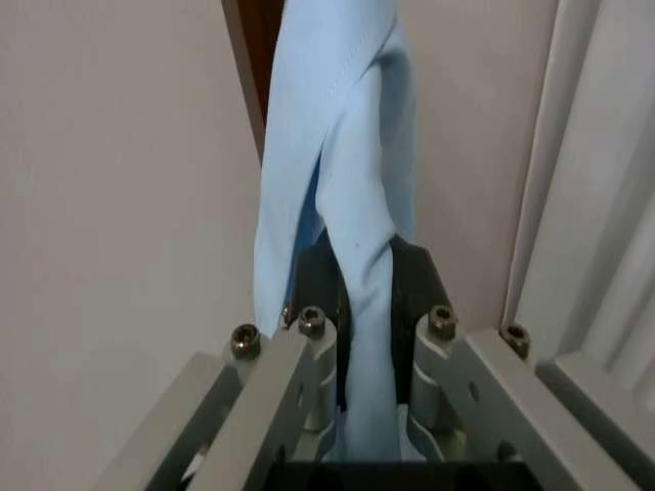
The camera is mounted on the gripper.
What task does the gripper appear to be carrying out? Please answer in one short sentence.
The gripper appears to be handling a hanging piece of light blue cloth.
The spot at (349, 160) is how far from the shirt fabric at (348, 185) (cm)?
0.7
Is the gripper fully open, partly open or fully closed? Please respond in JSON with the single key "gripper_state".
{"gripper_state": "partly open"}
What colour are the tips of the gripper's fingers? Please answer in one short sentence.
The tips of the gripper's fingers are black.
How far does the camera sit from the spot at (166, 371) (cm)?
42.0
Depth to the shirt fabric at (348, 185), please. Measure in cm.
11.1
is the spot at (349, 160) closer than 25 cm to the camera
yes
